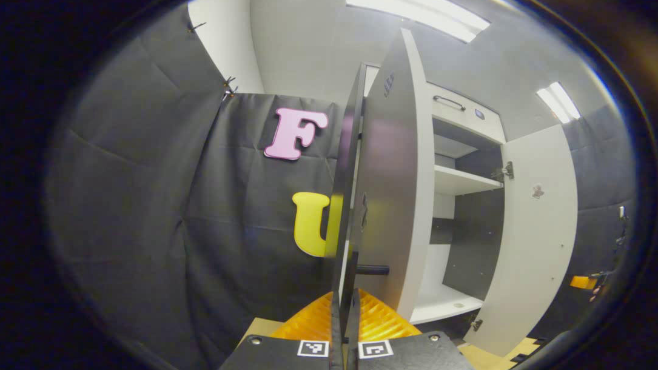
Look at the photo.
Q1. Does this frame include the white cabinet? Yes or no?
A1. Yes.

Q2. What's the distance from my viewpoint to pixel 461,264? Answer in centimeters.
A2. 24.2

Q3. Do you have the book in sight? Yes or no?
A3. No.

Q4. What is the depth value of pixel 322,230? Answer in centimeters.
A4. 35.0

